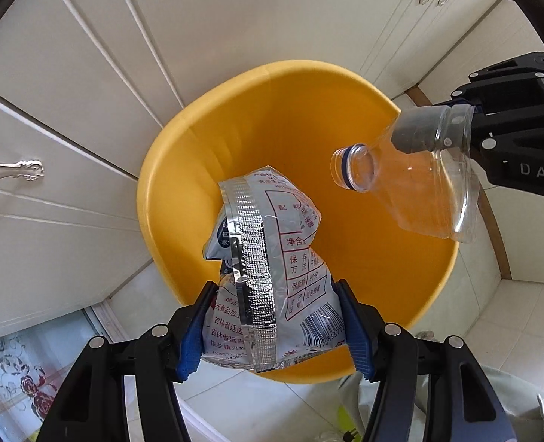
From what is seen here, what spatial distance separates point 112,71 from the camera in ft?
0.290

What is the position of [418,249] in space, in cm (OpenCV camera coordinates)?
(12.9, 2.5, 17.2)

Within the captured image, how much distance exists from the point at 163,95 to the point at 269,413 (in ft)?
2.749

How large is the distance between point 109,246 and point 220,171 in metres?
0.228

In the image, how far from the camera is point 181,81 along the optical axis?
138 mm

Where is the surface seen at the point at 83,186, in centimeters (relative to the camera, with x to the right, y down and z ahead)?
(-16.8, -3.2, 15.3)

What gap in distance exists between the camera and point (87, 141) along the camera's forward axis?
4.69 inches

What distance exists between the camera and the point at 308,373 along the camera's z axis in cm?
12.0

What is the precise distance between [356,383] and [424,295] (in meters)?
0.498

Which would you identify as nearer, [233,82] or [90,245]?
[233,82]

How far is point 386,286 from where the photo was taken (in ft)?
0.606

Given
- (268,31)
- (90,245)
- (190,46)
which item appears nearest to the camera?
(190,46)

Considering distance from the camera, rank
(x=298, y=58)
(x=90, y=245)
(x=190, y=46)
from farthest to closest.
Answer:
1. (x=90, y=245)
2. (x=298, y=58)
3. (x=190, y=46)

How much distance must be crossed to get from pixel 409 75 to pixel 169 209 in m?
0.665

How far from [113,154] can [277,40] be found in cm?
16.7

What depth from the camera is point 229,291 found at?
87 millimetres

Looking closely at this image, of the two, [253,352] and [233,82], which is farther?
[233,82]

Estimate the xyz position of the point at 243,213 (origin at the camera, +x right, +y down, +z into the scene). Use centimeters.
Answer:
(-1.0, -0.3, 7.8)

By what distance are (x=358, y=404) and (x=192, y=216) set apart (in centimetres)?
56.2

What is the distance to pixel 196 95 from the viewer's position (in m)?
0.163

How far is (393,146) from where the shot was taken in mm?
92

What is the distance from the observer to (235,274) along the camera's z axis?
0.069 meters
